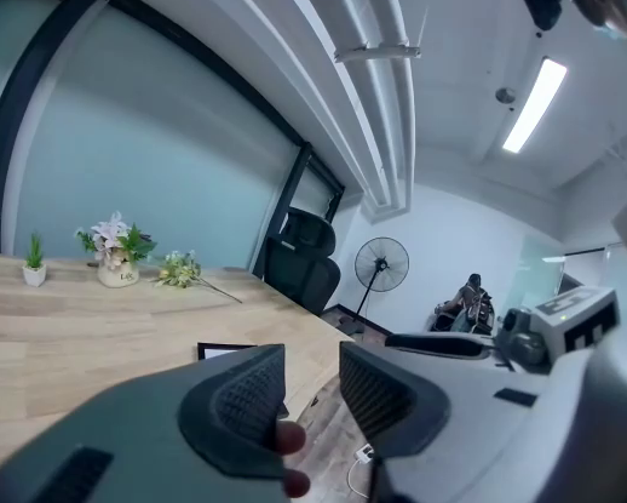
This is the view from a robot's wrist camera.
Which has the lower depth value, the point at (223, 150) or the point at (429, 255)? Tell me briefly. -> It's the point at (223, 150).
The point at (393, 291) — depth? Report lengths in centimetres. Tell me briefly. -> 260.4 cm.
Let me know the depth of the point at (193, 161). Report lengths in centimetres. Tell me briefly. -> About 83.8 cm.
